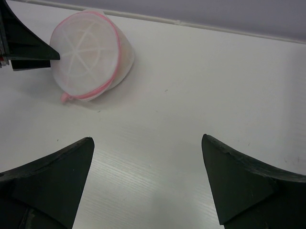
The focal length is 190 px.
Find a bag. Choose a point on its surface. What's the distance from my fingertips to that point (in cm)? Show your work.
Where the fingertips would meet: pixel (147, 140), depth ≈ 14.9 cm
Bag: pixel (88, 59), depth ≈ 34.2 cm
Ahead = object depth - fingertip depth = 34.2 - 14.9 = 19.3 cm
Right of the fingertips ≈ -11.3 cm
Down from the fingertips ≈ -12.2 cm
Straight-line distance = sqrt(ahead^2 + right^2 + down^2) = sqrt(19.3^2 + (-11.3)^2 + (-12.2)^2) = 25.5 cm
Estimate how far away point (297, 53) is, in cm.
38.1
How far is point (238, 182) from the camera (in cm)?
8.7
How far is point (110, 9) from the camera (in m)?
0.543
